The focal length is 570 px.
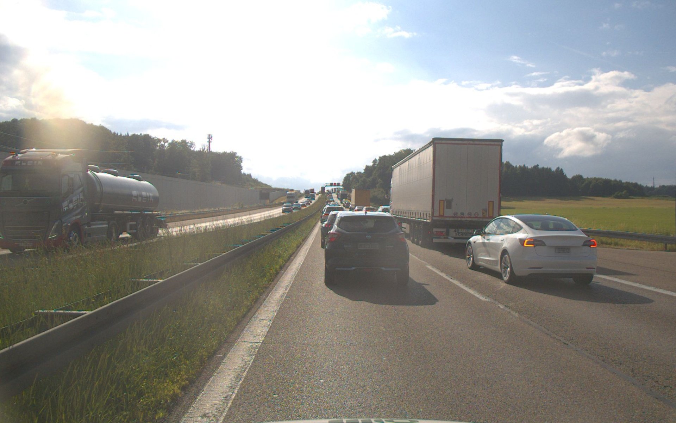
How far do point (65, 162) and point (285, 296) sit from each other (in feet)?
54.8

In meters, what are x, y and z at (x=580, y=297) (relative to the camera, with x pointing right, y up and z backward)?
(4.23, -1.52, -10.14)

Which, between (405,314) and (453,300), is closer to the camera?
(405,314)

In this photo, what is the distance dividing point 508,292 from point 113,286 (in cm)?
743

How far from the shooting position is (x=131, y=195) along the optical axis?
95.2 ft

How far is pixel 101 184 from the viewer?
24.8 metres

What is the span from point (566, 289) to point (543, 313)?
2906mm

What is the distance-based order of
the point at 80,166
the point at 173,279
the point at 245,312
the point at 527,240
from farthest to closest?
the point at 80,166 > the point at 527,240 > the point at 245,312 > the point at 173,279

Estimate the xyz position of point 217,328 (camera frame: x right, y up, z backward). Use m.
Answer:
(-1.51, -1.37, -6.81)

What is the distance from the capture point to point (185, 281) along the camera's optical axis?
7.14 m

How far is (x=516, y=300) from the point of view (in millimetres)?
9715

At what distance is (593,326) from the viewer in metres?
7.67

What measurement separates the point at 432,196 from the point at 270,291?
37.3ft

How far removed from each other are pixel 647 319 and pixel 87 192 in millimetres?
20837

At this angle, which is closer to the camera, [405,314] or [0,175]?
[405,314]

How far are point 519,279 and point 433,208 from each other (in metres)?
8.73

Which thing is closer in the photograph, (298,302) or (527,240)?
(298,302)

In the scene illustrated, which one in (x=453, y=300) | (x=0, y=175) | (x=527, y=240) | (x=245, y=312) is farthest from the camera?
(x=0, y=175)

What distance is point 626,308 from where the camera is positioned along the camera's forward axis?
30.0 feet

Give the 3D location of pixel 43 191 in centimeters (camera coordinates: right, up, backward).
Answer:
(-1244, 66, -2360)

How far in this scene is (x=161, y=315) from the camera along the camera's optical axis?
6.00 metres

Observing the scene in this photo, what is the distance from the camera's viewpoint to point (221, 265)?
9.59 m

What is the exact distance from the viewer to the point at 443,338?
6860 mm
